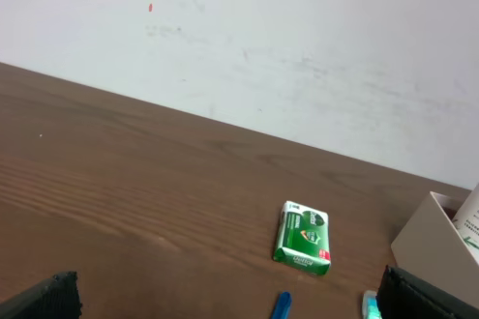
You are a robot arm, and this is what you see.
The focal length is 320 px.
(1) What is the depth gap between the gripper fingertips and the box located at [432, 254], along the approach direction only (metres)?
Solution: 0.185 metres in the pointing direction.
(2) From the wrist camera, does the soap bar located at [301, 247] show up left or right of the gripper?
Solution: That's right.
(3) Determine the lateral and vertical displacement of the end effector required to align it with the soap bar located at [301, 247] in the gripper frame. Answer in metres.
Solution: It's 0.083 metres right and 0.143 metres down.
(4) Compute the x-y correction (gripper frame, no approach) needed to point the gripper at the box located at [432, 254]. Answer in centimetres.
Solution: Move 21.9 centimetres right and 14.6 centimetres down.
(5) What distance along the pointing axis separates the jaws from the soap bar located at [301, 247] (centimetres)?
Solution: About 19.3 centimetres, forward only.
